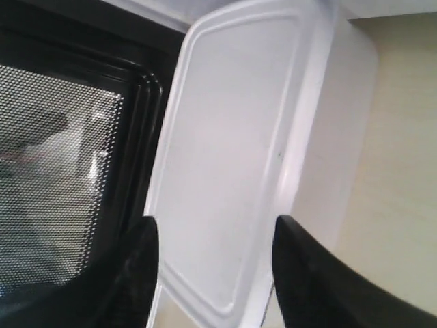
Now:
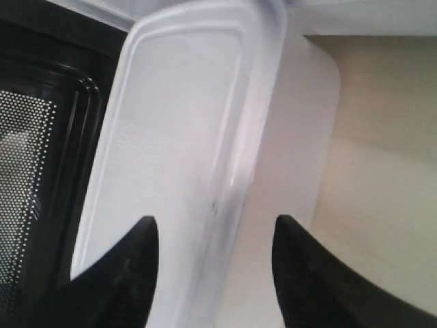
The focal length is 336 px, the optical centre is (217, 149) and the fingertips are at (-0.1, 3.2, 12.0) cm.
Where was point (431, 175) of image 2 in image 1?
out of view
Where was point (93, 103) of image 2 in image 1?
[153, 96]
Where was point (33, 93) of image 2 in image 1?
[101, 87]
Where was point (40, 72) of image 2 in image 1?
[107, 67]
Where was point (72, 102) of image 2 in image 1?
[135, 95]
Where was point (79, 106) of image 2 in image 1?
[141, 99]
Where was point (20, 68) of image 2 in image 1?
[92, 64]
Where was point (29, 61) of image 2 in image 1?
[100, 57]
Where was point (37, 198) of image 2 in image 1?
[104, 192]
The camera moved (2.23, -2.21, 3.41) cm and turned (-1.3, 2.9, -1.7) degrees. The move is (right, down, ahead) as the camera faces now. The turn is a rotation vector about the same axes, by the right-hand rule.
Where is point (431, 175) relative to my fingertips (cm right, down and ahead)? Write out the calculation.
Same point in image 1: out of view, so can't triangulate
Estimated depth: about 13.0 cm
Right of the camera = (x - centre x) * depth / focal length = (431 - 217) * 13.0 / 336 = 8.3 cm
Down from the camera = (y - centre y) * depth / focal length = (175 - 149) * 13.0 / 336 = 1.0 cm
Offset = (right, down, depth) - fingertips = (8.3, 1.0, 13.0) - (-0.1, 3.2, 12.0) = (8.4, -2.2, 1.0) cm
Between the fingers? no
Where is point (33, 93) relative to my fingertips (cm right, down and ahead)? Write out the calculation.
Same point in image 1: (101, 87)
Lens distortion: small
Without the rotation = (101, 87) rotated by (1.3, -2.9, 1.7) degrees = (83, 74)
Shift in x = 83 - 33 = 50 px
Pixels from centre = 83 - 217 = -134 px
Depth = (focal length * move right - pixels from centre * move ahead) / shift = (336 * 2.23 - (-134) * 3.41) / 50 = (749.28 - (-456.94)) / 50 = 1206.22 / 50 = 24.1 cm
Right of the camera: about -13.0 cm
Down from the camera: about -4.0 cm
Offset = (right, down, depth) - fingertips = (-13.0, -4.0, 24.1) - (-0.1, 3.2, 12.0) = (-12.9, -7.2, 12.1) cm
Between the fingers? no
